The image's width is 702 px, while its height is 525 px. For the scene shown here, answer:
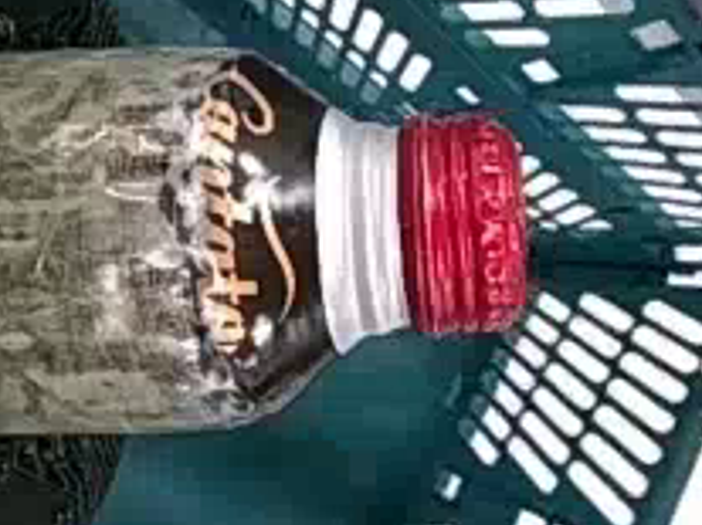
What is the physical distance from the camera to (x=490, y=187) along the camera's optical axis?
0.127 meters

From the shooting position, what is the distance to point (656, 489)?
0.277m

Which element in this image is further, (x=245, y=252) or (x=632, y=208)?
(x=632, y=208)

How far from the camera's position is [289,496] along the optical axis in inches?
14.79

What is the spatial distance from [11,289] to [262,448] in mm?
261

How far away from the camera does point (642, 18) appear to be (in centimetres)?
21.1

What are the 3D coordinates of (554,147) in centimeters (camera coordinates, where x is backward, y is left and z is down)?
(-30.5, -8.6, -4.9)

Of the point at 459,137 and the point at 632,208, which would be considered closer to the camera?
the point at 459,137

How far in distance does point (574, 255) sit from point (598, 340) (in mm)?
60

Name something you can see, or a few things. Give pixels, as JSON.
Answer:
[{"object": "bottle", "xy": [76, 245]}]

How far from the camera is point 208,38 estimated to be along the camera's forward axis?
34.9 centimetres

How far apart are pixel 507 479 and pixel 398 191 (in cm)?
25.3

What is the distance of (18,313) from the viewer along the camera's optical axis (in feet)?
0.407

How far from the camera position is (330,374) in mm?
384

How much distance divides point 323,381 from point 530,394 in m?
0.106

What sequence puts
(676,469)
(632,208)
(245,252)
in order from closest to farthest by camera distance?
(245,252) → (676,469) → (632,208)

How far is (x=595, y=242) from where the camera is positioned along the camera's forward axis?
1.204 feet

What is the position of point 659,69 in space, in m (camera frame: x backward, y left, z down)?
(-0.226, -0.099, -0.062)
